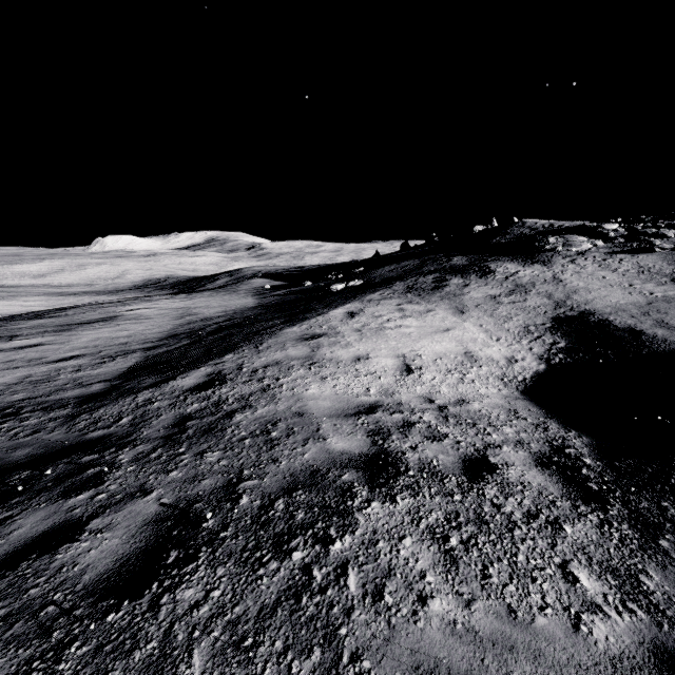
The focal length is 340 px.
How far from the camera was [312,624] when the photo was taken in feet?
6.45

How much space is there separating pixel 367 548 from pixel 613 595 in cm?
163

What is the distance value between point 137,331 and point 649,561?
14.7 meters

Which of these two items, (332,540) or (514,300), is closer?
(332,540)

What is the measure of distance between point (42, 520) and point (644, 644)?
4562 millimetres

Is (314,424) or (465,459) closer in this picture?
(465,459)

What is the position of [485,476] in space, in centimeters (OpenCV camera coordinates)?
(159, 149, 362)

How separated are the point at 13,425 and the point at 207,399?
298 centimetres

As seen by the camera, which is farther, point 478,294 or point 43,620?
point 478,294

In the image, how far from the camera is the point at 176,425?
4.93 metres

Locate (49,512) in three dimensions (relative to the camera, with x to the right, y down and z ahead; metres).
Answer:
(-2.71, 1.64, 3.17)

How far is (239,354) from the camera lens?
7875 mm

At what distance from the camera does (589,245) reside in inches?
811

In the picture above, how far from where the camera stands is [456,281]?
1662 cm

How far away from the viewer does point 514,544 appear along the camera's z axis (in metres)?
2.62

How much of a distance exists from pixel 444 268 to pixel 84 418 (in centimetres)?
1962

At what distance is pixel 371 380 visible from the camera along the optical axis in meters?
6.66

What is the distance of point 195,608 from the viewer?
6.95ft

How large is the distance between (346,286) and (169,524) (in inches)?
732

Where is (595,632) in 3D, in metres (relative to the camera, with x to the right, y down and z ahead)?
(1.50, 1.72, 1.97)

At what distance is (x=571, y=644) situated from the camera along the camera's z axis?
188cm

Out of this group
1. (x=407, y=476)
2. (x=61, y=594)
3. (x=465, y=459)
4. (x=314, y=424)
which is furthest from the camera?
(x=314, y=424)

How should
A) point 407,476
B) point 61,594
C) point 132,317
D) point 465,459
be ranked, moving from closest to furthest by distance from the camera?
1. point 61,594
2. point 407,476
3. point 465,459
4. point 132,317
